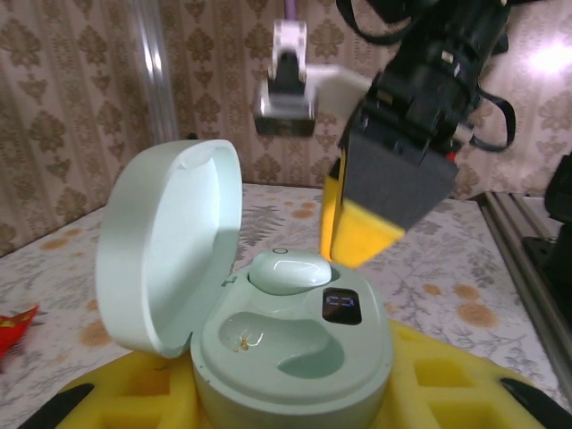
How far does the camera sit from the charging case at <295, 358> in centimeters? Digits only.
6.5
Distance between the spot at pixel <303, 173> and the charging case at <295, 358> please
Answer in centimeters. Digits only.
75.1
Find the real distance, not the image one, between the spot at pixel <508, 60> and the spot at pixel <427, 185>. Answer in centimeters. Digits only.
58.8
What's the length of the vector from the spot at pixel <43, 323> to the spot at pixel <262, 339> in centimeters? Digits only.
42.5
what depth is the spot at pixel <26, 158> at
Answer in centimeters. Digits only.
55.8
